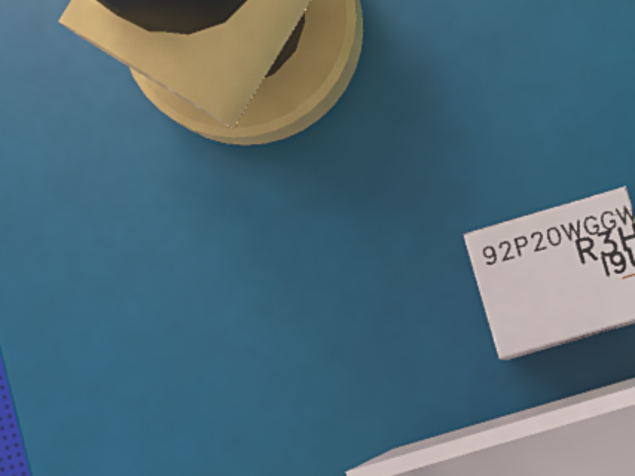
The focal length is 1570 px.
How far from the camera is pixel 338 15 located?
76.9 centimetres

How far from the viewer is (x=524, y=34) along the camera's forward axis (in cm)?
78.9

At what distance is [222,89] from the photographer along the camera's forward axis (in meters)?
0.684

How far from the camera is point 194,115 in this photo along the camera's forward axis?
30.58 inches

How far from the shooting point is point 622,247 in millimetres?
679

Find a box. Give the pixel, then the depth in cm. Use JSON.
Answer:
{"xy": [562, 274], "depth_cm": 68.2}

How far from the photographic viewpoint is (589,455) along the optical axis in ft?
2.508
